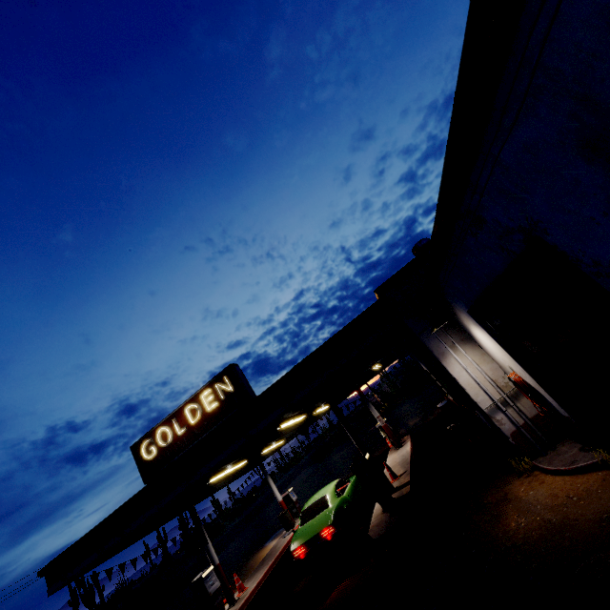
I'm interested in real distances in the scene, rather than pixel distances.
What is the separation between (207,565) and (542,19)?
3162cm

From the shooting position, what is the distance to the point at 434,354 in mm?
7277

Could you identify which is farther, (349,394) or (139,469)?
(349,394)

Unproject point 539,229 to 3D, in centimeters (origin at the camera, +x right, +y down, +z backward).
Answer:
(198, -64, -257)

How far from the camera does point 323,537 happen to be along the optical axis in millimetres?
9148

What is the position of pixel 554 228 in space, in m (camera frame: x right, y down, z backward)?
(1.98, -0.61, -2.42)

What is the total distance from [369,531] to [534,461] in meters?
4.97

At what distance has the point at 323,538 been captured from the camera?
30.0ft

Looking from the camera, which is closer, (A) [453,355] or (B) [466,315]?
(B) [466,315]

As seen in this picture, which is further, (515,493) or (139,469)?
(139,469)

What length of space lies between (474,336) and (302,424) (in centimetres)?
1290

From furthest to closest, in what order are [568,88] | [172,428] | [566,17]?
[172,428] → [568,88] → [566,17]

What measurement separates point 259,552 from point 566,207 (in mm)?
21446

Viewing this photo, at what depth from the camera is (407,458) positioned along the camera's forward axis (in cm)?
1313

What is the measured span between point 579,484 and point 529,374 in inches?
72.1

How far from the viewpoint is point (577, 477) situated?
16.9 ft

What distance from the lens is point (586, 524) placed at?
168 inches

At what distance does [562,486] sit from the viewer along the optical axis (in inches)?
205

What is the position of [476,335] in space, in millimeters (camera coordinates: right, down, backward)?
(3699, 649, -6594)

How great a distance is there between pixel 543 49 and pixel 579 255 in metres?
1.55

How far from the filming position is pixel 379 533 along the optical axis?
807cm

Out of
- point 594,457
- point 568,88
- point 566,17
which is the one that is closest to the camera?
point 566,17

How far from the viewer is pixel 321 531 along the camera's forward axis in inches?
361
